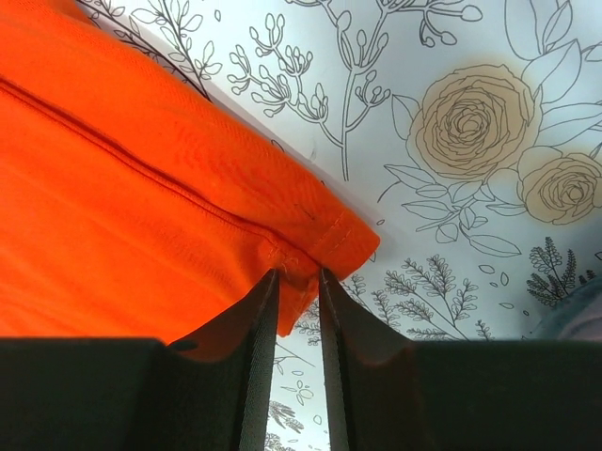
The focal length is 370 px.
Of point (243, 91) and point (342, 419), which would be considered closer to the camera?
point (342, 419)

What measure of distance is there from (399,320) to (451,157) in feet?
0.263

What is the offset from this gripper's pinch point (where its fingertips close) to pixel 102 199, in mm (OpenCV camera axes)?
(-84, -32, 9)

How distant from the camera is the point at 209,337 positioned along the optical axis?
0.260 feet

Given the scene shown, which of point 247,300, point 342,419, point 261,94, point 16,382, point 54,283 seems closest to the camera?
point 16,382

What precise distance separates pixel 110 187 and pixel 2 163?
0.054m

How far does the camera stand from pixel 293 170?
13.8 centimetres

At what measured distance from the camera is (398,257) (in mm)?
155

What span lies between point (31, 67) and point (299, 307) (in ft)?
0.459

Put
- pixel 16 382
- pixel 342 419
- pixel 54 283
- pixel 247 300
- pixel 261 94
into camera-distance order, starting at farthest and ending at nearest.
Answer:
pixel 54 283
pixel 261 94
pixel 247 300
pixel 342 419
pixel 16 382

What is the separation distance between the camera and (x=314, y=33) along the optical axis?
4.67 inches

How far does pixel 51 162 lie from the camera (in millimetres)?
154

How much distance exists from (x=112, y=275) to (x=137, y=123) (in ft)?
0.287

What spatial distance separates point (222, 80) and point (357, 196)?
66 mm

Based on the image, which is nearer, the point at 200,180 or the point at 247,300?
the point at 247,300

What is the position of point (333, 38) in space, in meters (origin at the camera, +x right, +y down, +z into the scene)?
(0.010, -0.062, 0.118)

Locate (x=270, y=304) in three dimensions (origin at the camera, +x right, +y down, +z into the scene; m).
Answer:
(-0.009, 0.023, 0.113)

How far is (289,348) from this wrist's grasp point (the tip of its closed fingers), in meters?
0.064

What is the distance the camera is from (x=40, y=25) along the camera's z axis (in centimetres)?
12.7

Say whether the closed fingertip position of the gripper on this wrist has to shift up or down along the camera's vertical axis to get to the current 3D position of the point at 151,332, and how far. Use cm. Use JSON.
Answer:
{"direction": "down", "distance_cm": 3.8}

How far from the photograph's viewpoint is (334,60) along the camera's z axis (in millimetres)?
121

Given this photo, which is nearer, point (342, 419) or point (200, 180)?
point (342, 419)

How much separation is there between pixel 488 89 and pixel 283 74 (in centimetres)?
6.7

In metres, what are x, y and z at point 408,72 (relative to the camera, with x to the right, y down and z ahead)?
(0.035, -0.051, 0.119)

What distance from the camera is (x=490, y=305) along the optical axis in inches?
6.22

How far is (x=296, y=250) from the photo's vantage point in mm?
151

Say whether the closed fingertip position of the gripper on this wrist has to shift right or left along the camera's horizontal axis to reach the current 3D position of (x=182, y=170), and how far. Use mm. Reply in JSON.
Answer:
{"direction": "left", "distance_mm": 45}
